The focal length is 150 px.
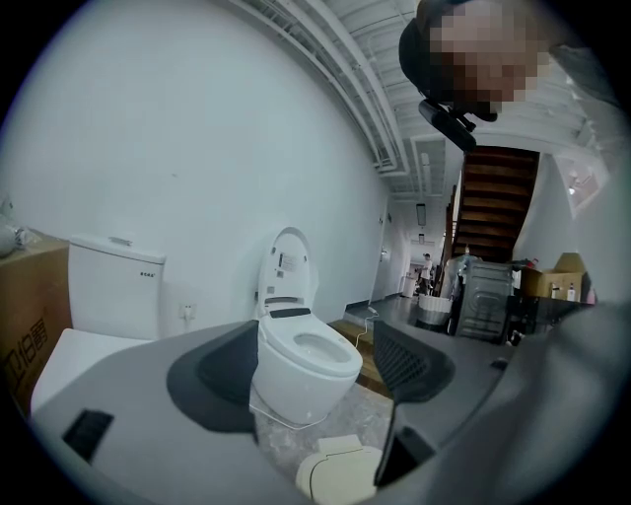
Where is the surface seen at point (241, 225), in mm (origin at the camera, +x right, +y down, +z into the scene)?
(-404, -141, 735)

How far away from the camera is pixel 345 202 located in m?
1.50

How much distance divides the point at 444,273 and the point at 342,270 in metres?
2.19

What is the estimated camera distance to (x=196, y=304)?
1.917 ft

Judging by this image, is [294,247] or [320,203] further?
[320,203]

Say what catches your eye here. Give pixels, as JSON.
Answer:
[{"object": "trash bin", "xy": [314, 482]}]

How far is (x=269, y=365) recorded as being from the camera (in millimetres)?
559

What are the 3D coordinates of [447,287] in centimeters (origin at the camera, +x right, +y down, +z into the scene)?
(203.1, 55.9, 185.9)

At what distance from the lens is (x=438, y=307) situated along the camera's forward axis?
117.1 centimetres

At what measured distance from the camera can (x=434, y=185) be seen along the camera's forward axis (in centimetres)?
236.0

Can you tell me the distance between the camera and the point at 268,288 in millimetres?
773

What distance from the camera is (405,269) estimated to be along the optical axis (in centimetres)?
511.0

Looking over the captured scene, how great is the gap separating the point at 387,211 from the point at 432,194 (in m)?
0.97

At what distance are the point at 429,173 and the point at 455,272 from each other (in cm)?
159.0

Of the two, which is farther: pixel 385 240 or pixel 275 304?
pixel 385 240

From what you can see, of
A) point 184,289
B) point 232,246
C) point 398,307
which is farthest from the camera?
point 398,307

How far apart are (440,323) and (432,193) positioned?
2.43 metres

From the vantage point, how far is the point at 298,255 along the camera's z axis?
973mm
